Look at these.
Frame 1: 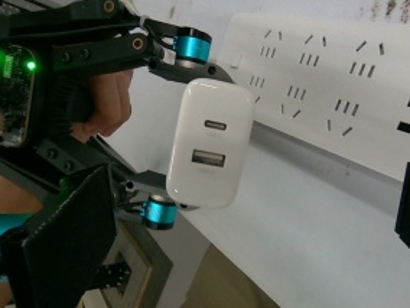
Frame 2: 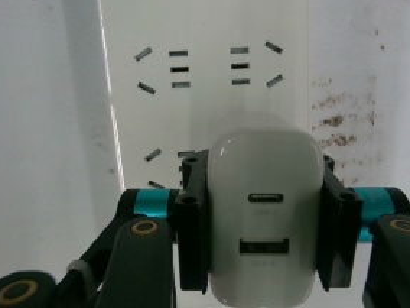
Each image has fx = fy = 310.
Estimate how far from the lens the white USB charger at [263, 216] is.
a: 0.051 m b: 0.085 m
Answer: b
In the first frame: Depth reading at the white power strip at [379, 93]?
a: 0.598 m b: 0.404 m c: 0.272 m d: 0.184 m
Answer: d
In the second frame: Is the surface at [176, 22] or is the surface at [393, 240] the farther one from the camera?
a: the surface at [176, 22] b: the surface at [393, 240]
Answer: a
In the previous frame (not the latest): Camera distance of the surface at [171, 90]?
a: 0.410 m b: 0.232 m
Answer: a
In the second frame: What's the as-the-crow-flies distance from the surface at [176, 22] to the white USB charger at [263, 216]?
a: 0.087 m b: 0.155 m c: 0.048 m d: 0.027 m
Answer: a
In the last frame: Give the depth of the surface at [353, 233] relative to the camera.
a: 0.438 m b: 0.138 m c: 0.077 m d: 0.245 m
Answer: c
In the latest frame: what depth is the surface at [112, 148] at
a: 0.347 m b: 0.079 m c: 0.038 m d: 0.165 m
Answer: d
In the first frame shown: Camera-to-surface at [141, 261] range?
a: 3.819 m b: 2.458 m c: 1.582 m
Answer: c
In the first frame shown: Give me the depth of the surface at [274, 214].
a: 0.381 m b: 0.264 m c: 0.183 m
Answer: b
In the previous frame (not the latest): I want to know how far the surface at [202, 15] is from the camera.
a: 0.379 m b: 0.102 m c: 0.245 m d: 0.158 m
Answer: a
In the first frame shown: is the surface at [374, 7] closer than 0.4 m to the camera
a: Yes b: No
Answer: a
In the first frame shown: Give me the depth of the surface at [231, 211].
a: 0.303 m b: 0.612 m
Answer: a
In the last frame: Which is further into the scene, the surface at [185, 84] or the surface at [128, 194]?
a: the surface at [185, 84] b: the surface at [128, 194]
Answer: a
